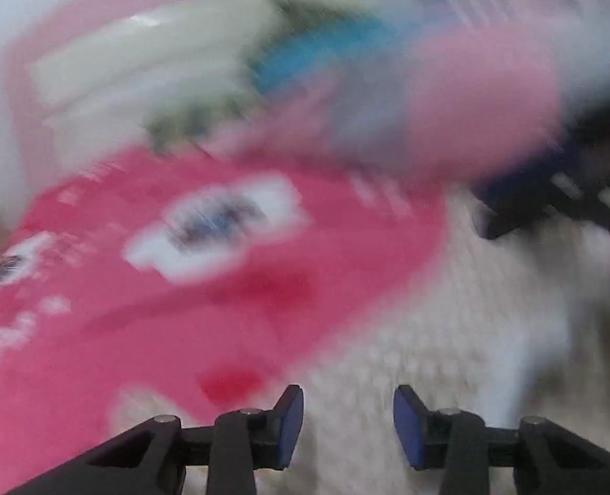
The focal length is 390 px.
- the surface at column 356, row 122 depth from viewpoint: 0.486 metres
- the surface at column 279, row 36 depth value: 0.975 metres
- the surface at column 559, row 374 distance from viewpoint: 0.175 metres
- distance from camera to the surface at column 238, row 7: 1.005 metres
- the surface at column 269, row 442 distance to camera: 0.086 metres
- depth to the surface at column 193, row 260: 0.406 metres
